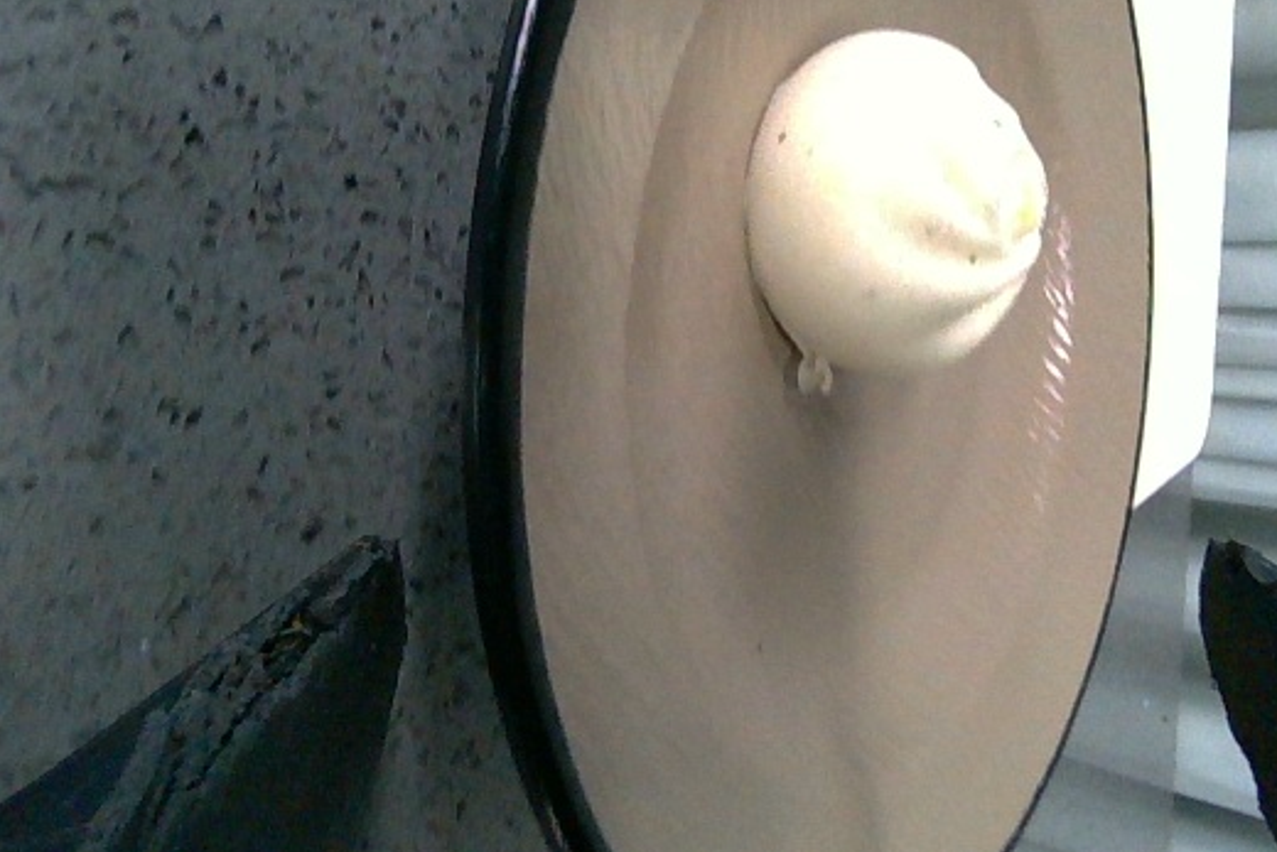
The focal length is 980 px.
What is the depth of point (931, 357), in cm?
15.7
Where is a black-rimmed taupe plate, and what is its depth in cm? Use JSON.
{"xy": [791, 627], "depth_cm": 17.7}
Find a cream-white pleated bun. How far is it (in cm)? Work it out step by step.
Position in the image: (895, 180)
Opposite edges: (825, 48), (957, 360)
Size in pixels = sqrt((957 - 825)**2 + (360 - 48)**2) = 339 px
True size ~ 5.4 cm
Depth = focal length * true size / size in pixels = 980 * 5.4 / 339 = 15.6 cm
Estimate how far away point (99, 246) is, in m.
0.105
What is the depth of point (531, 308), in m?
0.091
